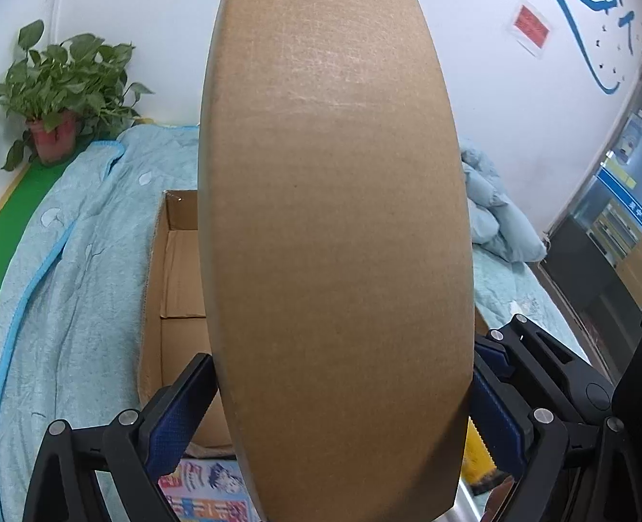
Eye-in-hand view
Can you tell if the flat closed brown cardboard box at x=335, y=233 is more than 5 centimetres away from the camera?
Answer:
Yes
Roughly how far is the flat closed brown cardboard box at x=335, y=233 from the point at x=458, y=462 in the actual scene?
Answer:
9.7 centimetres
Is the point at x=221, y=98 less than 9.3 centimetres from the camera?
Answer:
Yes
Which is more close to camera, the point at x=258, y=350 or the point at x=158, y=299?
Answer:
The point at x=258, y=350
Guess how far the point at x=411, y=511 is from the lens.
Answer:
8.1 centimetres
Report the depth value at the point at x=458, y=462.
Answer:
8.4 centimetres
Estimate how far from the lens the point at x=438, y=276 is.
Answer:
8.2 centimetres
